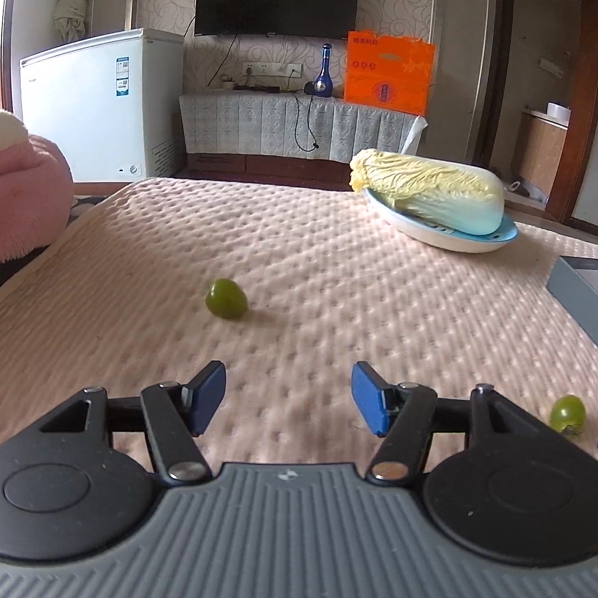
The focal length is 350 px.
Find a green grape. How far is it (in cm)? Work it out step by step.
Pixel: (225, 300)
Endpoints: (208, 290), (247, 309)
Size in pixels = √((247 - 208)² + (309 - 290)²) = 43 px
Actual size ≈ 3.0 cm
Depth = focal length · actual size / size in pixels = 350 · 3.0 / 43 = 24.4 cm
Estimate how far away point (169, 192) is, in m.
0.434
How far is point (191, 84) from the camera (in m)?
1.794
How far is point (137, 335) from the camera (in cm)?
21.6
